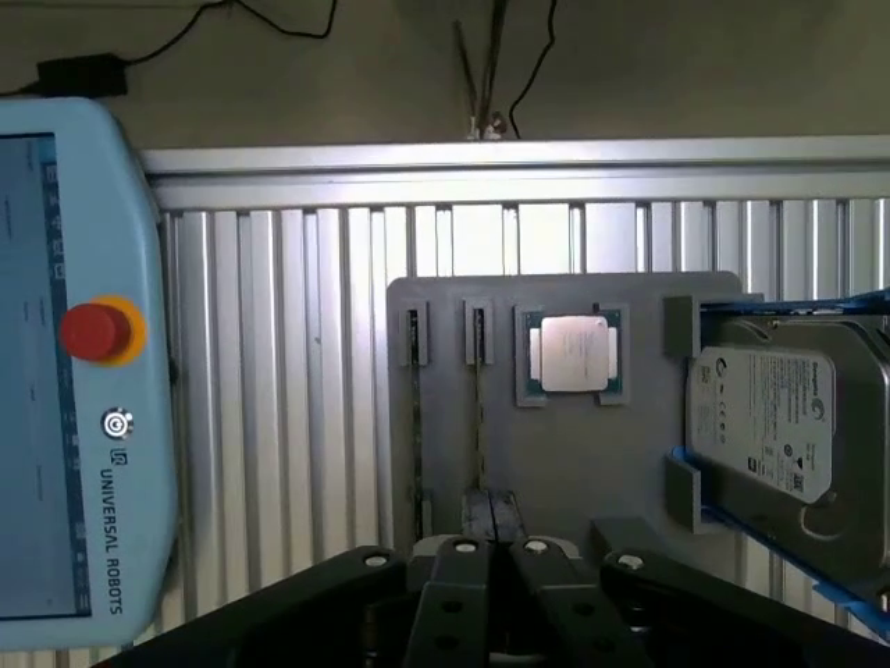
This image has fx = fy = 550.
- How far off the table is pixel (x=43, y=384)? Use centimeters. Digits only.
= 3.8
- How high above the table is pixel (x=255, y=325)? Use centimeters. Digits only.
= 0.0
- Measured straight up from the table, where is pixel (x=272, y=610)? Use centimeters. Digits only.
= 24.6
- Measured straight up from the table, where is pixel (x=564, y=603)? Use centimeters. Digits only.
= 24.5
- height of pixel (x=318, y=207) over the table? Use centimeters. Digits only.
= 0.0
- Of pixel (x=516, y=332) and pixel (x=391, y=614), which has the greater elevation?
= pixel (x=391, y=614)
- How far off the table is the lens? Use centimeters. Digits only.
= 32.8
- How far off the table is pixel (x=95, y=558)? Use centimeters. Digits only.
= 4.2
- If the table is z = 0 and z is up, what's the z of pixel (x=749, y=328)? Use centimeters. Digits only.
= 7.7
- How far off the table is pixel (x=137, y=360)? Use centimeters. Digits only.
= 4.3
